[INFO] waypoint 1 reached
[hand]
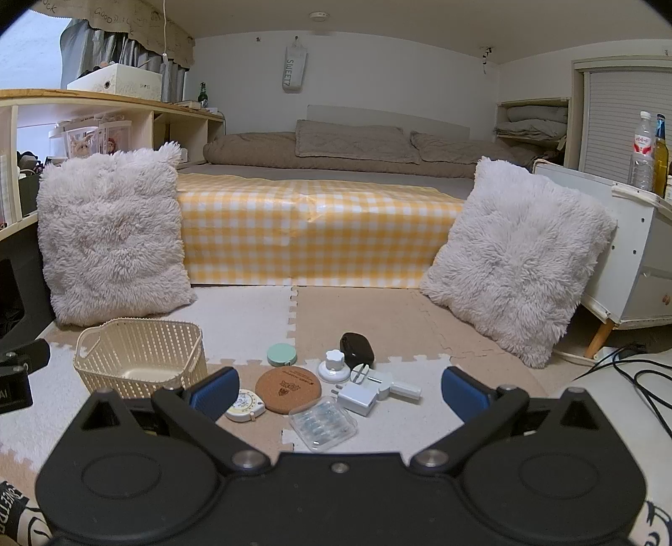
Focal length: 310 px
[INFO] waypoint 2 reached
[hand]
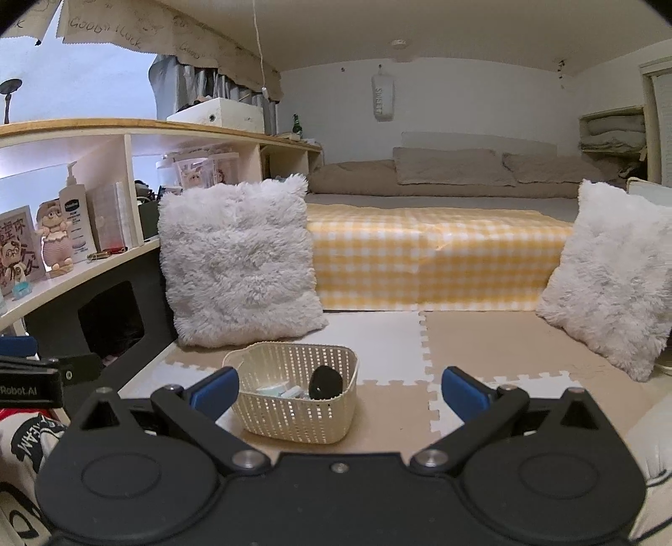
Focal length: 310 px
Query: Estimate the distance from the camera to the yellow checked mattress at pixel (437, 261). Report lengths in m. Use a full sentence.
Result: From where the picture was taken, the yellow checked mattress at pixel (437, 261) is about 0.707 m away.
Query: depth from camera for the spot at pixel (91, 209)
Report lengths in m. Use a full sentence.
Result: The spot at pixel (91, 209) appears at a camera distance of 0.528 m.
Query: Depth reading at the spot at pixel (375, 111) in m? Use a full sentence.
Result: The range from the camera to the spot at pixel (375, 111) is 1.844 m.
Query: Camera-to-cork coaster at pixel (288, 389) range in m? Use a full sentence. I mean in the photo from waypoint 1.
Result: From where the picture was taken, the cork coaster at pixel (288, 389) is about 0.438 m away.
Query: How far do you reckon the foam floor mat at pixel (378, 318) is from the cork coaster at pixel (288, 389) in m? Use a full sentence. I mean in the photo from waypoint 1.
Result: As the crow flies, the foam floor mat at pixel (378, 318) to the cork coaster at pixel (288, 389) is 0.273 m.
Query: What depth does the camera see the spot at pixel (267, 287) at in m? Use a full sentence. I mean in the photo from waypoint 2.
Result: Judging by eye, the spot at pixel (267, 287) is 0.647 m from the camera.
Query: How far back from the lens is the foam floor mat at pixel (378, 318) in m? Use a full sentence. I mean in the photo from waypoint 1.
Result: Judging by eye, the foam floor mat at pixel (378, 318) is 0.646 m from the camera.
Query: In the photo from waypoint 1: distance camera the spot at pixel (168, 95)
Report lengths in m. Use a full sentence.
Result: Measured from the camera, the spot at pixel (168, 95) is 1.403 m away.
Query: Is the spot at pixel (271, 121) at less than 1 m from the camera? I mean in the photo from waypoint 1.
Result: No
